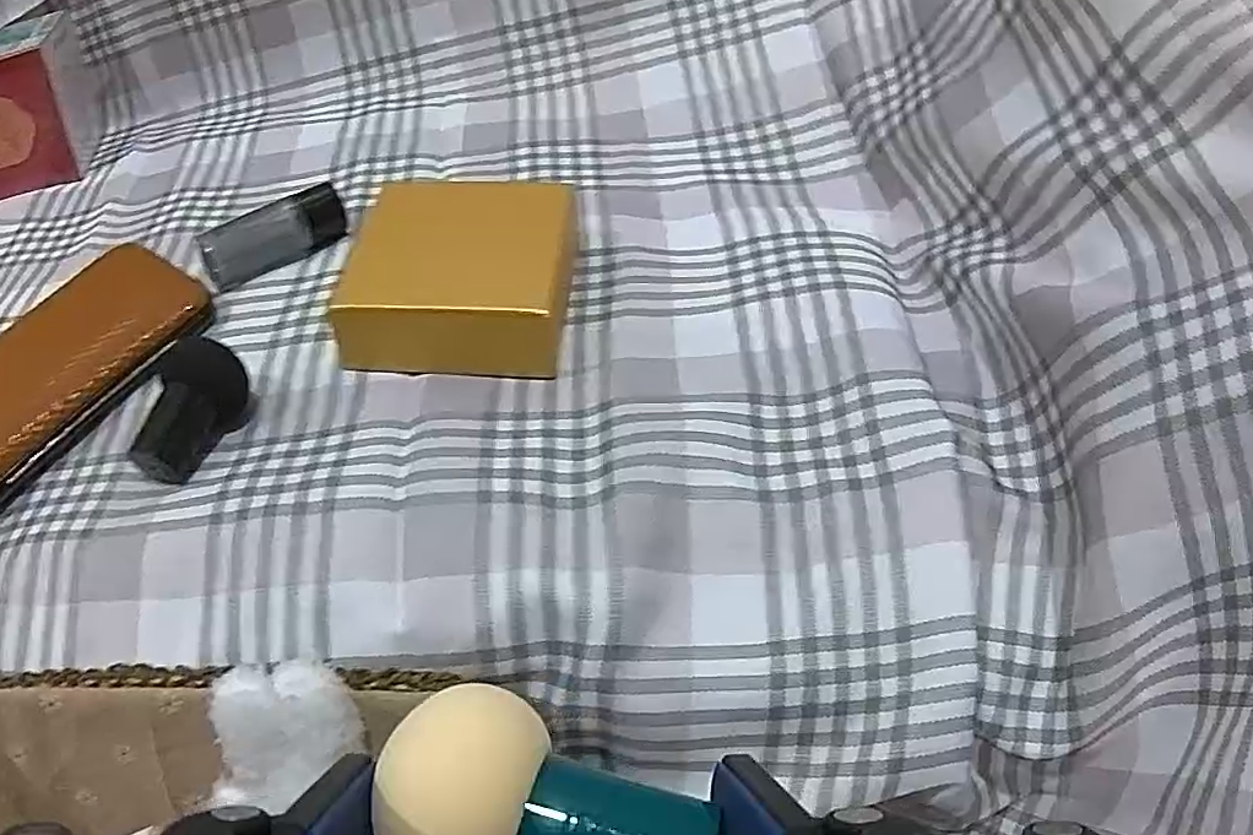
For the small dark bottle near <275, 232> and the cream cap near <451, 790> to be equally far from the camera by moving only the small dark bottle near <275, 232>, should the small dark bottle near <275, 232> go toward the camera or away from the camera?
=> toward the camera
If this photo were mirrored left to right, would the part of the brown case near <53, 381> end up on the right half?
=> yes
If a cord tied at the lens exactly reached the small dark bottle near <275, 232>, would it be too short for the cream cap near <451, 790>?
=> no
